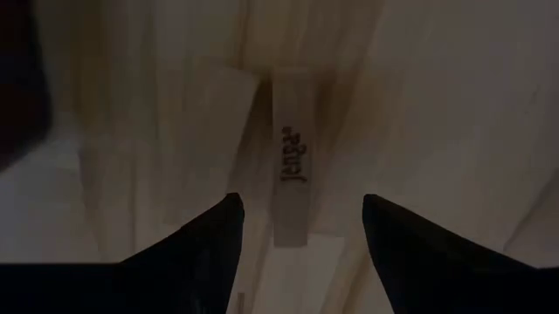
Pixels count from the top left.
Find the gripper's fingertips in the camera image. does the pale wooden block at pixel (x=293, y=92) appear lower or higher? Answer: In the camera image, the pale wooden block at pixel (x=293, y=92) appears higher than the gripper's fingertips.
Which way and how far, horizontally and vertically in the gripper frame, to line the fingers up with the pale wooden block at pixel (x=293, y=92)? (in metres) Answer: It's 0.006 meters left and 0.043 meters up in the gripper's frame.
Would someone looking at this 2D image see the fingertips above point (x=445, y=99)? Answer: No.
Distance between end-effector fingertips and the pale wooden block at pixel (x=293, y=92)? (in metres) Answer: I estimate 0.045 meters.
